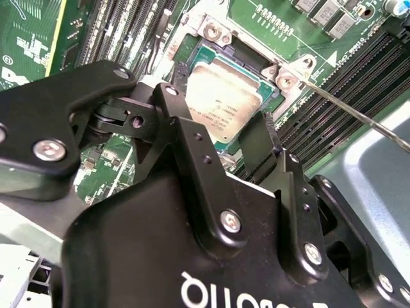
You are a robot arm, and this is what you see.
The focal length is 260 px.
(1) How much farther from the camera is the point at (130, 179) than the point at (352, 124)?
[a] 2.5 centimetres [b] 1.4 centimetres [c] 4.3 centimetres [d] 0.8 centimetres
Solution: [c] 4.3 centimetres
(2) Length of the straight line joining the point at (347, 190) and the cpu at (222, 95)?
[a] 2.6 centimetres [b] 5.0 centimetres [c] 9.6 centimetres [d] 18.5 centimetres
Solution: [c] 9.6 centimetres
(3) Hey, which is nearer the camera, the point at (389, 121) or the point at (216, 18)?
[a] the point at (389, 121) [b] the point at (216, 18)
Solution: [b] the point at (216, 18)
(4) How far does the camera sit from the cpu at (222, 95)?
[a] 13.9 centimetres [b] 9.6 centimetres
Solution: [a] 13.9 centimetres
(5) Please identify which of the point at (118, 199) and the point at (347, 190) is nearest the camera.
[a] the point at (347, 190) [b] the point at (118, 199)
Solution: [b] the point at (118, 199)
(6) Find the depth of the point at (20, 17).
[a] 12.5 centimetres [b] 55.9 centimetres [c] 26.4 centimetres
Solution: [a] 12.5 centimetres
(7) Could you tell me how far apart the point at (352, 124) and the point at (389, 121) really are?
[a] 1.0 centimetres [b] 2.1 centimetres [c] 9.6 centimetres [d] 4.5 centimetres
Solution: [b] 2.1 centimetres
